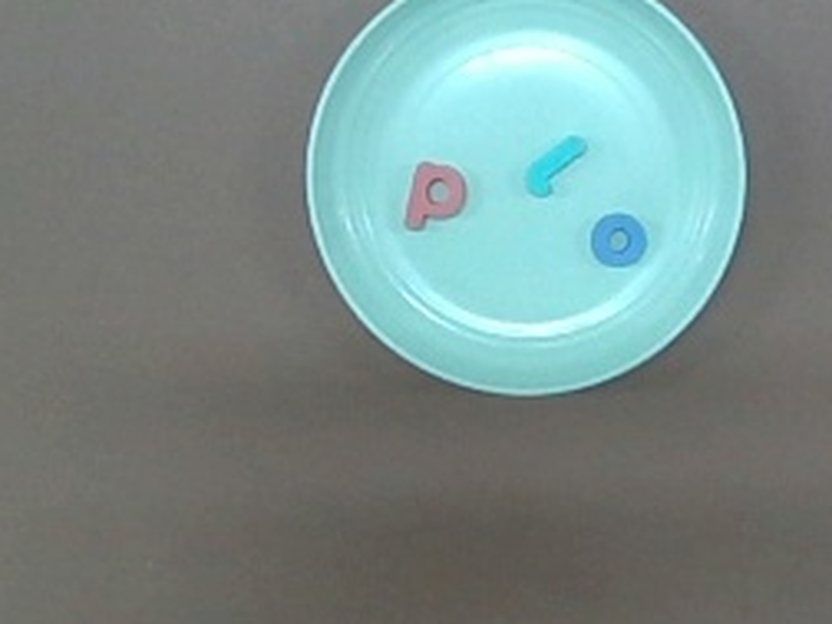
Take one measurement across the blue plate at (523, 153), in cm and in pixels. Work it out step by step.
Physical size: about 19.6 cm
Edges: (308, 178), (744, 178)
Size in pixels = 744 - 308 = 436 px
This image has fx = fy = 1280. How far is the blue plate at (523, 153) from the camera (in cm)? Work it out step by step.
Depth = focal length * physical size / size in pixels = 1280 * 19.6 / 436 = 57.5 cm
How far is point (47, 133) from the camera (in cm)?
59.9
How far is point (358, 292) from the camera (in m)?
0.585
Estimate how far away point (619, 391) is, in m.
0.611
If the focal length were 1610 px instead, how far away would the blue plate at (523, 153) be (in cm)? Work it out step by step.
Depth = focal length * physical size / size in pixels = 1610 * 19.6 / 436 = 72.4 cm
